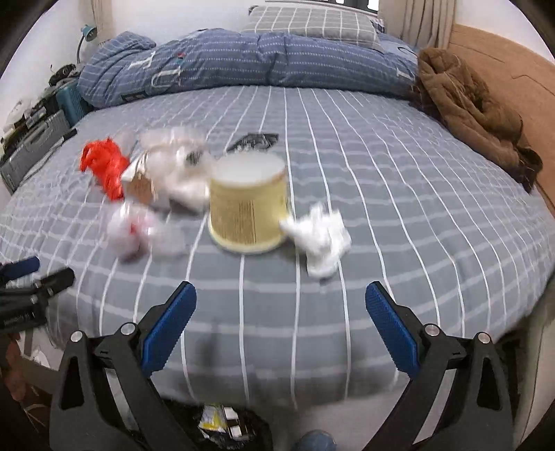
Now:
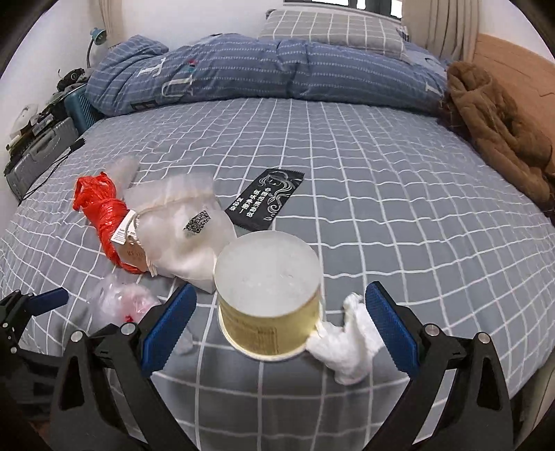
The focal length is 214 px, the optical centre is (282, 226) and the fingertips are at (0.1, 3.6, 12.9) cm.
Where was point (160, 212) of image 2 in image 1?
[166, 148]
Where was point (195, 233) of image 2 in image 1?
[192, 165]
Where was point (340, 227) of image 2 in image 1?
[309, 170]
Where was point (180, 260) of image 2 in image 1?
[178, 184]
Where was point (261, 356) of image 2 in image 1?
[242, 246]
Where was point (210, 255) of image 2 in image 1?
[202, 185]
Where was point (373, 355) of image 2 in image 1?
[339, 255]
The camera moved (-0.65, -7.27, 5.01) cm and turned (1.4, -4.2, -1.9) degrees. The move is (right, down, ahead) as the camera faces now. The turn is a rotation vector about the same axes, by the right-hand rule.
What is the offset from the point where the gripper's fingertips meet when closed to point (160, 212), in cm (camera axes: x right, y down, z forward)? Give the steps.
Same point in image 1: (166, 148)
Lens distortion: too large to triangulate
Depth ≈ 16.2 cm
Right of the camera ≈ -10.5 cm
Down from the camera ≈ -1.2 cm
Offset = (right, down, depth) − fingertips = (-10.5, -1.2, 16.2) − (0.1, 3.6, 12.9) = (-10.6, -4.8, 3.3) cm
If I closed now, would that point be between the fingertips? no
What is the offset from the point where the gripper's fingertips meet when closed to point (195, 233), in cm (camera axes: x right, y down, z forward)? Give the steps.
Same point in image 1: (192, 165)
Lens distortion: too large to triangulate
Depth ≈ 17.5 cm
Right of the camera ≈ -7.5 cm
Down from the camera ≈ 0.6 cm
Offset = (right, down, depth) − fingertips = (-7.5, 0.6, 17.5) − (0.1, 3.6, 12.9) = (-7.6, -3.0, 4.6) cm
If I closed now, would that point be between the fingertips? no
